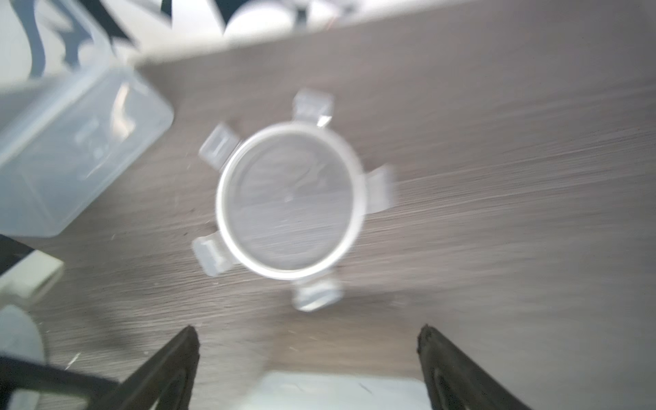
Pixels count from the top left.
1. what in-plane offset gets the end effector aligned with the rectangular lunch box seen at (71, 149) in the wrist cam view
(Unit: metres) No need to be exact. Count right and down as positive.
-0.23, -0.04
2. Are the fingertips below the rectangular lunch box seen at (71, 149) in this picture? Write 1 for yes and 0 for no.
1
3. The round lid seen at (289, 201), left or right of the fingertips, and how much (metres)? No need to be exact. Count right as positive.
-0.03
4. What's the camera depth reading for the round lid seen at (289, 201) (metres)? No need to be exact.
0.24
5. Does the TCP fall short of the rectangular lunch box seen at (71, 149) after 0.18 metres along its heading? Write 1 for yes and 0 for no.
0
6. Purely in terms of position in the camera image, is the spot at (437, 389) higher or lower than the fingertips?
lower
